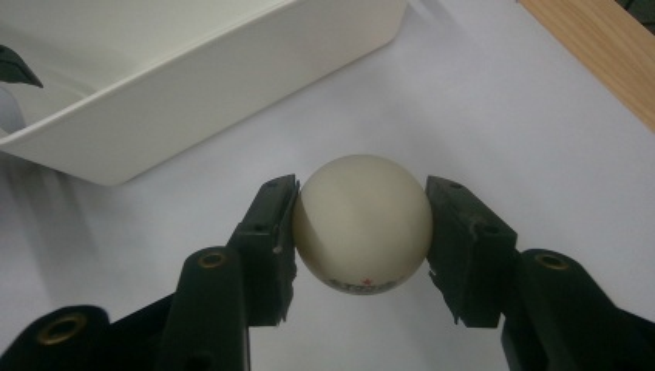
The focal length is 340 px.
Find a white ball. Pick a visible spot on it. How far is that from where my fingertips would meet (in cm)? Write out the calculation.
Where the fingertips would meet: at (353, 204), depth ≈ 11.2 cm
White ball: at (362, 214), depth ≈ 8.4 cm
Ahead = object depth - fingertip depth = 8.4 - 11.2 = -2.8 cm
Right of the fingertips ≈ 0.0 cm
Down from the fingertips ≈ 0.1 cm
Total distance = √(ahead² + right² + down²) = √((-2.8)² + 0.0² + 0.1²) = 2.8 cm
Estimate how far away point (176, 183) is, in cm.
25.0
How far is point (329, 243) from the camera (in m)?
0.083
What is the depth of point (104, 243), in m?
0.238
